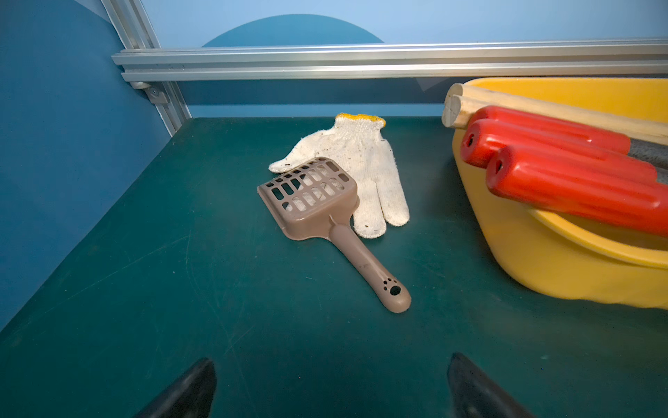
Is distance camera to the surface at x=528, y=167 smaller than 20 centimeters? yes
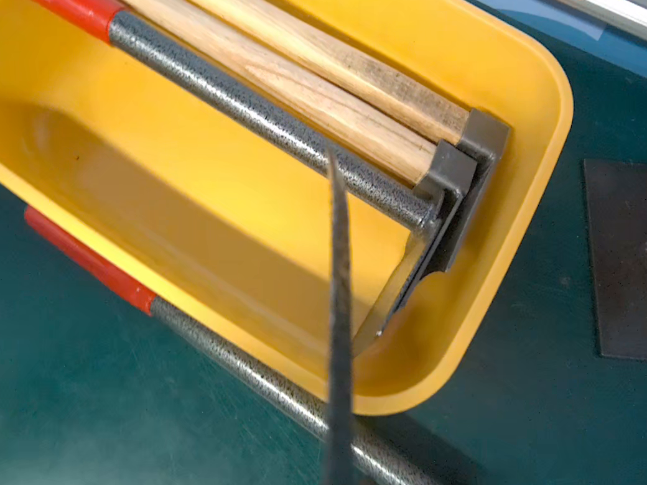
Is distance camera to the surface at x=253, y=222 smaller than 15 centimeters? no
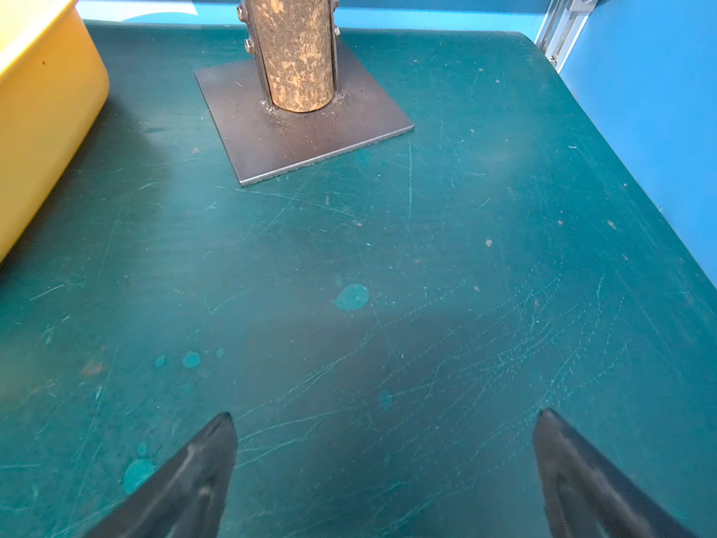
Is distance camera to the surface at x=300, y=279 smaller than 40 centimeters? yes
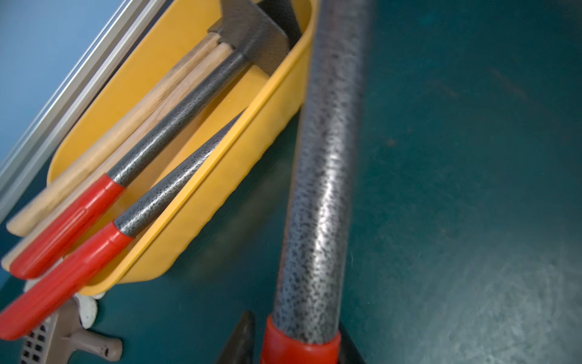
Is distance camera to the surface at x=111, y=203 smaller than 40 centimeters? yes
